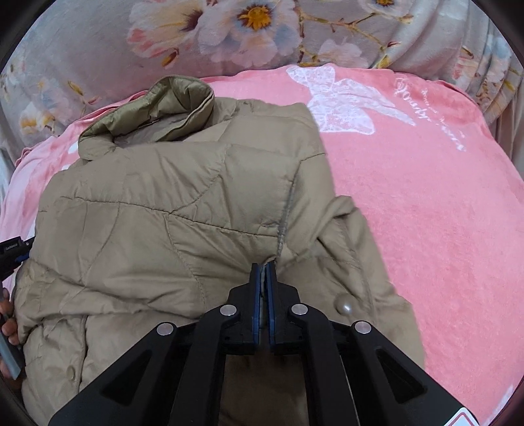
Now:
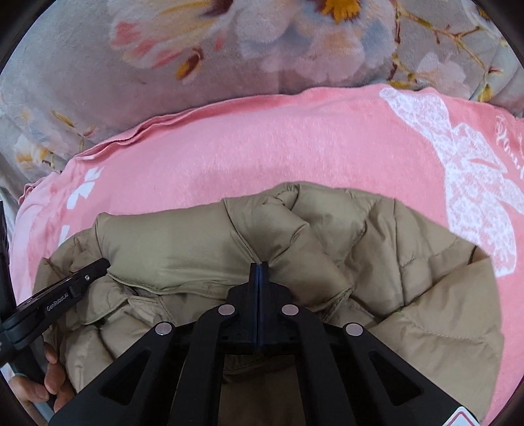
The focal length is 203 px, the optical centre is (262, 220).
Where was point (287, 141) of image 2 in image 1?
[218, 92]
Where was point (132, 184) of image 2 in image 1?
hidden
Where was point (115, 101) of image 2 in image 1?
[120, 77]
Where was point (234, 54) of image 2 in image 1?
[196, 52]
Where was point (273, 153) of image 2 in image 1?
hidden
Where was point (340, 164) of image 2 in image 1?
[242, 98]
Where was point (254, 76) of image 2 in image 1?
[207, 65]
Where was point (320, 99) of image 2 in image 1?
[245, 76]
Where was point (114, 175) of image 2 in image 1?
hidden
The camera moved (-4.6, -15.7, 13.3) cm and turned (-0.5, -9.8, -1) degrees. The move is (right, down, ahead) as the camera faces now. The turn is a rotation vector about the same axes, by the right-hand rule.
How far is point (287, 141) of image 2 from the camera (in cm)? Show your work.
Match in image 1: (218, 92)
Lens distortion: too large to triangulate
Estimated depth: about 17.7 cm
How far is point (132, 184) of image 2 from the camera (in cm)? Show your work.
Match in image 1: hidden, so can't triangulate
Estimated depth: about 22.7 cm
